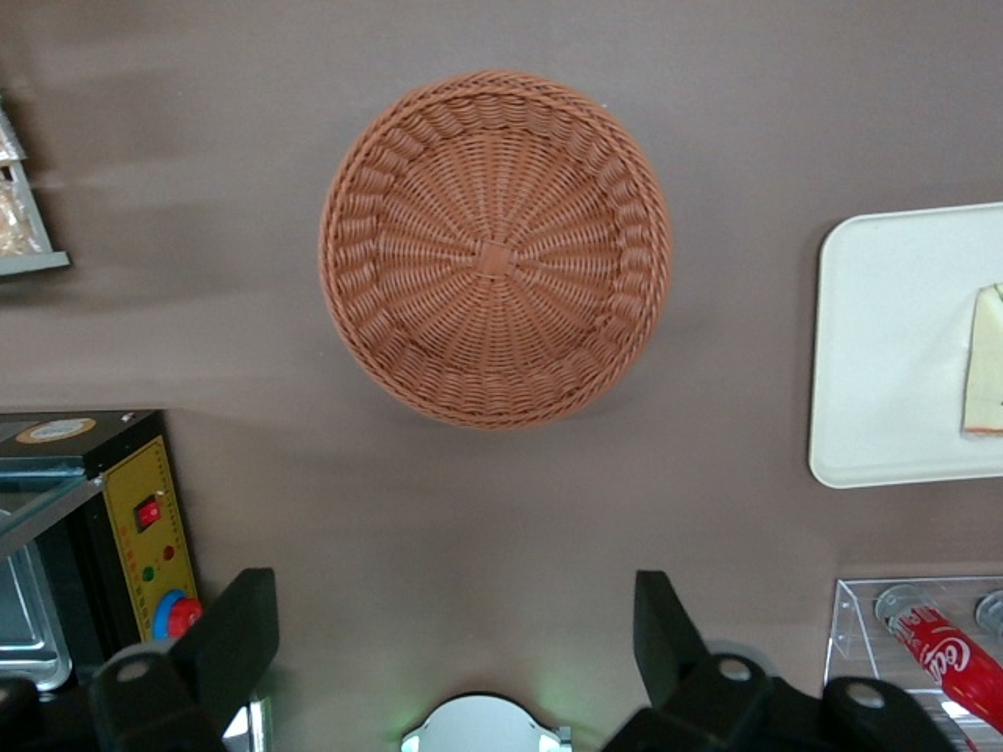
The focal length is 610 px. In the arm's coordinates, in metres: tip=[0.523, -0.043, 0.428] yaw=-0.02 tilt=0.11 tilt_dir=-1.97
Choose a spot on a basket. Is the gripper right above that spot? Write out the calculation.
Basket: pixel (496, 251)
Where the gripper would land: (507, 321)
Gap right in the picture ≈ -0.009 m
Gap up in the picture ≈ 0.064 m
Picture right, in the arm's axes = (cos(yaw), sin(yaw)) = (cos(-0.02), sin(-0.02)) = (1.000, -0.020)
Picture up, in the arm's axes = (-sin(yaw), cos(yaw)) = (0.020, 1.000)
Move = gap right * picture right + gap up * picture up = -0.009 * (1.000, -0.020) + 0.064 * (0.020, 1.000) = (-0.008, 0.064) m
New position = tip + move = (0.523, -0.043) + (-0.008, 0.064) = (0.515, 0.021) m
Length of the move = sqrt((-0.008)^2 + 0.064^2) = 0.064 m
Lined up (within 0.02 m)? 0.064 >= 0.02, so no
